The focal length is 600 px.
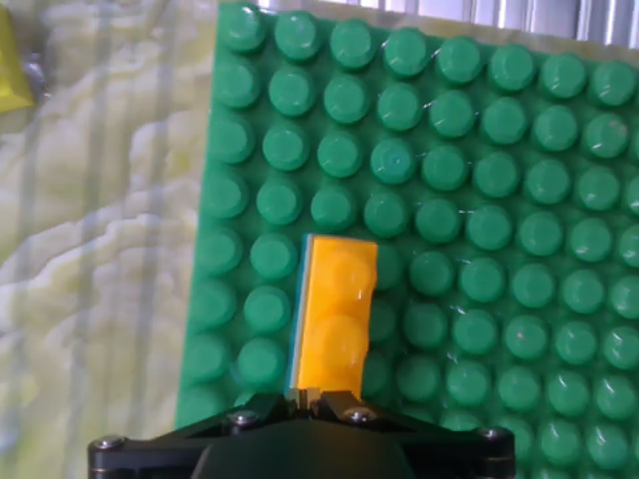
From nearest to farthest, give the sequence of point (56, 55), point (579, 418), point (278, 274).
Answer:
point (278, 274) < point (579, 418) < point (56, 55)

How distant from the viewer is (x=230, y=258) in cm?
30.5

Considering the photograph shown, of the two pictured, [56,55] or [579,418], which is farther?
[56,55]

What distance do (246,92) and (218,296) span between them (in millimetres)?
105

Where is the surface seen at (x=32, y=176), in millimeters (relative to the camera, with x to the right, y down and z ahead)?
(-186, -41, 388)

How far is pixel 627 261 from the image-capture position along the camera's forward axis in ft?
1.085

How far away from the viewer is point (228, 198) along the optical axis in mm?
307

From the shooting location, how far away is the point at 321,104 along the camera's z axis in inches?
12.42

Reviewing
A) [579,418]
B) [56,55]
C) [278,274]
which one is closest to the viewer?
[278,274]

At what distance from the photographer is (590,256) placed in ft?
1.073

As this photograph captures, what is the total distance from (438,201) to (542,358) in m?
0.103

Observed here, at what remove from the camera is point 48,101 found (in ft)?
1.268

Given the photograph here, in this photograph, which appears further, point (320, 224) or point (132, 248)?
point (132, 248)

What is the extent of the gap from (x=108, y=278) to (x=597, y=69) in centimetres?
32.2

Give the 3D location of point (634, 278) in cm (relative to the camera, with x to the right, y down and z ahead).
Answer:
(17.1, 2.1, 33.1)

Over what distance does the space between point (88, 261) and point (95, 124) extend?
90 mm

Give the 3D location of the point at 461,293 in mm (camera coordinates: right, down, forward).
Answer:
(76, 29, 325)

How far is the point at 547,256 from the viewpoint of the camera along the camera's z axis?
0.330 metres

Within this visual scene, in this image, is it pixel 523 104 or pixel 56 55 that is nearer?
pixel 523 104

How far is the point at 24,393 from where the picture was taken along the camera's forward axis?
0.396 m

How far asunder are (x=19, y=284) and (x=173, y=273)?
0.099m

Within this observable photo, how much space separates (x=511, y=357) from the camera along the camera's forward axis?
12.88 inches

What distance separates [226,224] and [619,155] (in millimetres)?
218
